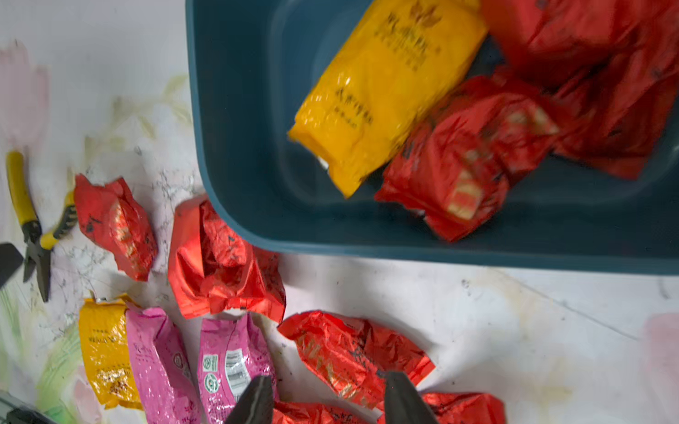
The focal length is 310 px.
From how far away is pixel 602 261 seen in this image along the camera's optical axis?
0.11 metres

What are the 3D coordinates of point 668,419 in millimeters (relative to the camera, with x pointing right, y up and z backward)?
(168, -100, -165)

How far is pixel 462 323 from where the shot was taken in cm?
19.4

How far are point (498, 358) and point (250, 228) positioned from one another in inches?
6.45

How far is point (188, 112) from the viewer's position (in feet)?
0.81

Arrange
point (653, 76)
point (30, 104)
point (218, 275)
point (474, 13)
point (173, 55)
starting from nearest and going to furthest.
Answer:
point (653, 76) < point (474, 13) < point (218, 275) < point (173, 55) < point (30, 104)

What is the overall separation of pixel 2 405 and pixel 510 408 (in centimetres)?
64.8

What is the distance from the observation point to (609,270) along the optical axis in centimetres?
11.0

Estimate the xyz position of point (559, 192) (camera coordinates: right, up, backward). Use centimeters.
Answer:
(11.4, 1.0, -16.6)

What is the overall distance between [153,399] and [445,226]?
0.27 metres

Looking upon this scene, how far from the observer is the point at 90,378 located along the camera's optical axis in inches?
11.07

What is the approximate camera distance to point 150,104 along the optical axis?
0.856 feet

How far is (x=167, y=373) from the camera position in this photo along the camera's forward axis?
0.772ft

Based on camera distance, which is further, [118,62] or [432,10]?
[118,62]

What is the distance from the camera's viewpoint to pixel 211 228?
0.673 feet

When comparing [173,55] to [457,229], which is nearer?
[457,229]

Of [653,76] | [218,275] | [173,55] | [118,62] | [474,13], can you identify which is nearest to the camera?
[653,76]

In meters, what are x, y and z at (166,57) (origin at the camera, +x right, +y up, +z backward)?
(-0.144, 0.119, -0.249)

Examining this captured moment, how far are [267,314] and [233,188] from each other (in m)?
0.09

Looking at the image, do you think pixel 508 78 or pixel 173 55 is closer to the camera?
pixel 508 78

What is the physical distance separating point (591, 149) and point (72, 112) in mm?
418

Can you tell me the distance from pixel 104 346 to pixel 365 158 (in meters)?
0.29

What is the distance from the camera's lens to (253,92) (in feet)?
0.66
